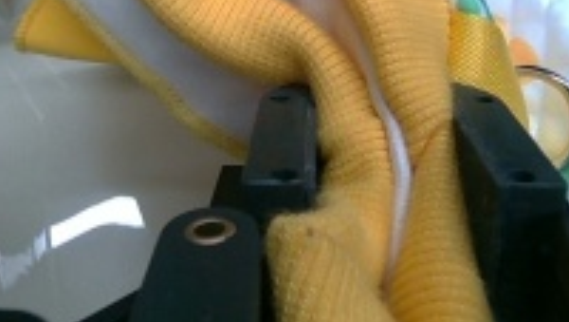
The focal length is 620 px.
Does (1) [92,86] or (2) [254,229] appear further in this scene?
(1) [92,86]

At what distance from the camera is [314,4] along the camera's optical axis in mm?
106

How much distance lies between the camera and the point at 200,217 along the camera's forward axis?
0.244 ft

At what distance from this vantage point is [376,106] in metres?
0.10

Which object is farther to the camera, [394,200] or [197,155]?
[197,155]

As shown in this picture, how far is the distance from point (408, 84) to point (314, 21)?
2.3 centimetres

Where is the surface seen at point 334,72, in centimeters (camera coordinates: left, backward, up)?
(-0.8, -9.7, 1.4)

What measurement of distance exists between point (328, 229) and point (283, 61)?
37mm

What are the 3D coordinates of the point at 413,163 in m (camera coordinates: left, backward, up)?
(-0.019, -0.092, 0.000)

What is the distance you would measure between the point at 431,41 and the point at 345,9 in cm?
1.5

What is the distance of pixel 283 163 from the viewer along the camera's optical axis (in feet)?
0.27

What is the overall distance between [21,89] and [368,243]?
183mm

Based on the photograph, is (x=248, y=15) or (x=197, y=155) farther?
(x=197, y=155)

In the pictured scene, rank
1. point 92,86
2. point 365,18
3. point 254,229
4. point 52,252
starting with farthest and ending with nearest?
point 92,86 > point 52,252 > point 365,18 > point 254,229

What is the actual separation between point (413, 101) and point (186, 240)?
0.136 ft

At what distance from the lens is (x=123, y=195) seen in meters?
0.21

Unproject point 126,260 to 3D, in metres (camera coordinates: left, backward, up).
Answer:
(0.051, -0.206, -0.032)

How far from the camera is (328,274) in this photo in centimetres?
7.2

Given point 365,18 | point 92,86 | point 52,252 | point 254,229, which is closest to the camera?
point 254,229

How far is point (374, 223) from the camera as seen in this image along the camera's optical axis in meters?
0.08

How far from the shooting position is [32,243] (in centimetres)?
20.5

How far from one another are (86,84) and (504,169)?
0.18 m

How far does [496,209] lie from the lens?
0.247 ft
